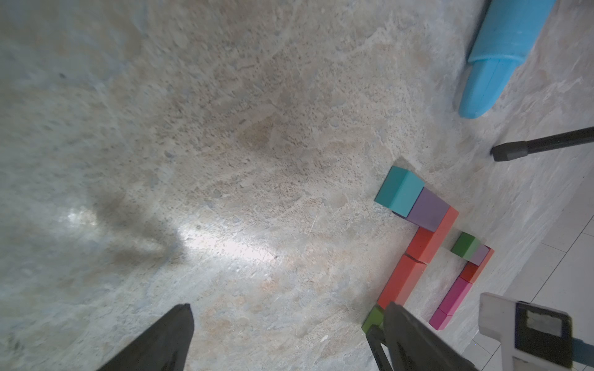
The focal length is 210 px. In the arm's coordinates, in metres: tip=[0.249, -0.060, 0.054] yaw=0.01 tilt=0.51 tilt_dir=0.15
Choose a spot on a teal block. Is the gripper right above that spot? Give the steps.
Teal block: at (399, 189)
Where the gripper would land: (256, 255)
Offset right in the image ≈ 0.107 m
Offset up in the image ≈ 0.026 m
Image right, in the arm's axes = (cos(yaw), sin(yaw)) = (cos(0.01), sin(0.01)) = (1.000, 0.010)
Image up, in the arm's axes = (-sin(yaw), cos(yaw)) = (-0.010, 1.000)
Move = offset right × image right + offset up × image up = 0.107 × (1.000, 0.010) + 0.026 × (-0.010, 1.000) = (0.107, 0.027) m
Target = tip + move = (0.249, -0.060) + (0.107, 0.027) = (0.356, -0.033) m
Distance to move = √(0.107² + 0.027²) = 0.110 m
Lined up (within 0.02 m)? 0.110 ≥ 0.02, so no
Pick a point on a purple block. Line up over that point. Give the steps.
Purple block: at (427, 209)
Where the gripper would land: (256, 255)
Offset right in the image ≈ 0.151 m
Offset up in the image ≈ 0.000 m
Image right, in the arm's axes = (cos(yaw), sin(yaw)) = (cos(0.01), sin(0.01)) = (1.000, 0.010)
Image up, in the arm's axes = (-sin(yaw), cos(yaw)) = (-0.010, 1.000)
Move = offset right × image right + offset up × image up = 0.151 × (1.000, 0.010) + 0.000 × (-0.010, 1.000) = (0.151, 0.002) m
Target = tip + move = (0.249, -0.060) + (0.151, 0.002) = (0.400, -0.058) m
Distance to move = √(0.151² + 0.002²) = 0.151 m
Lined up before the move (within 0.02 m)? 0.151 ≥ 0.02, so no
